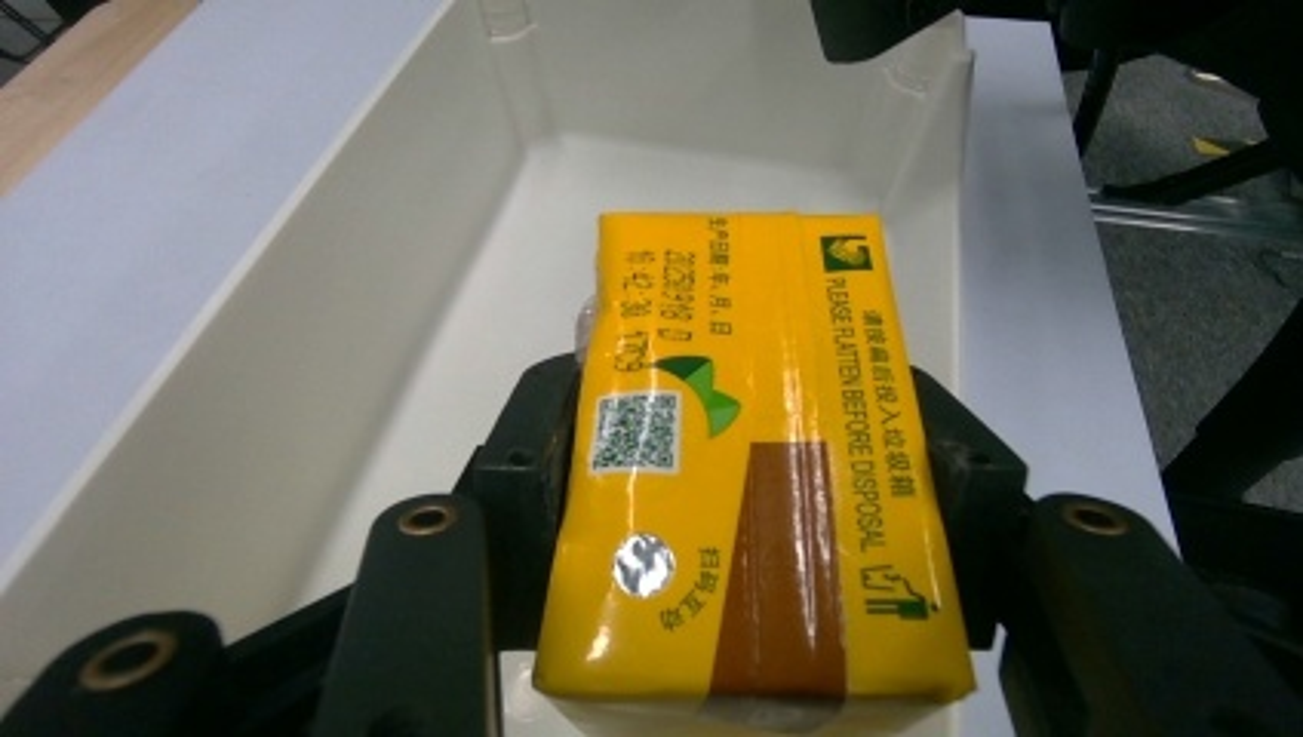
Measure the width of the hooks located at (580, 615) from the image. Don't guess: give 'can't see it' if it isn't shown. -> can't see it
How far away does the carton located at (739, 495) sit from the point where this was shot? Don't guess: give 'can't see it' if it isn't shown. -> Approximately 7.9 centimetres
